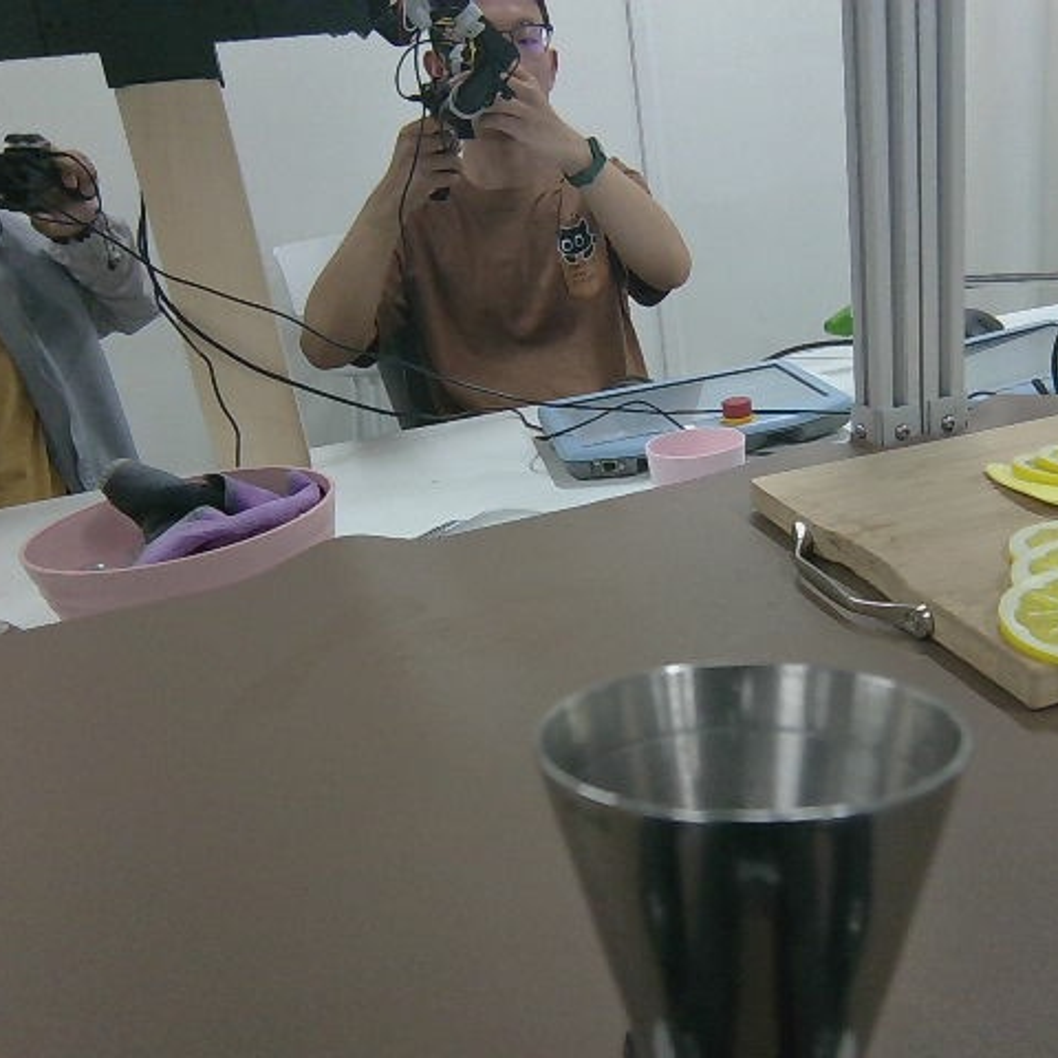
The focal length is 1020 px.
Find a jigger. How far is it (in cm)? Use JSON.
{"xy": [810, 759], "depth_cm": 21.6}
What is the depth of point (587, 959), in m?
0.266
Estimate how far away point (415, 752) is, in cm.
36.7
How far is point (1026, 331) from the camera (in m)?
1.217
